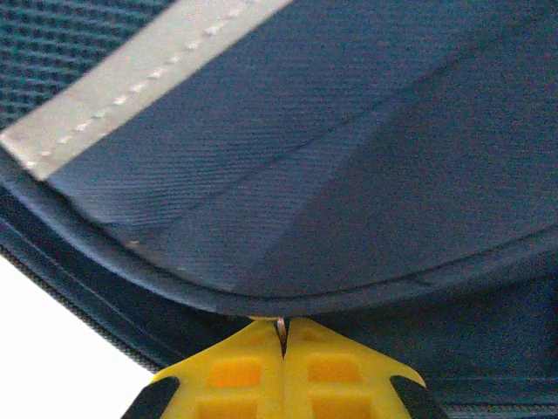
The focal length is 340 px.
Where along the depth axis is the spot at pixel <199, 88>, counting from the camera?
Around 7 centimeters.
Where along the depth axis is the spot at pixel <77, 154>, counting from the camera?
Around 7 centimeters.
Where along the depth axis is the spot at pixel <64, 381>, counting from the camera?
Around 16 centimeters.
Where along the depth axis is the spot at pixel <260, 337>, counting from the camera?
Around 8 centimeters.
